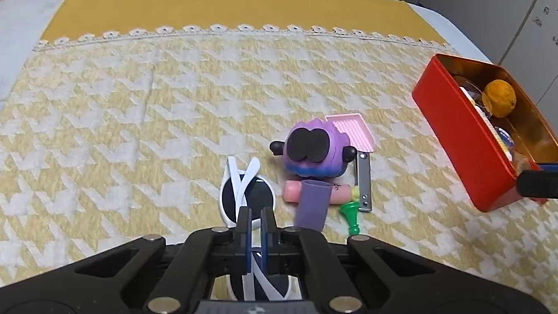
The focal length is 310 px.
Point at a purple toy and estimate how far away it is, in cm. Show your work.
Position in the image: (314, 150)
Opposite edges: (289, 171), (340, 132)
Apparent size = √((340 - 289)² + (171 - 132)²) = 64 px
True size ≈ 4.8 cm
Depth = focal length × true size / apparent size = 310 × 4.8 / 64 = 23.2 cm
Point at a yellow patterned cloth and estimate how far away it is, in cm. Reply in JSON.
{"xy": [114, 137], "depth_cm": 25.2}
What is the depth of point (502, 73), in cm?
35.3
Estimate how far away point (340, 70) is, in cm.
36.4
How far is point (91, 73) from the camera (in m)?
0.299
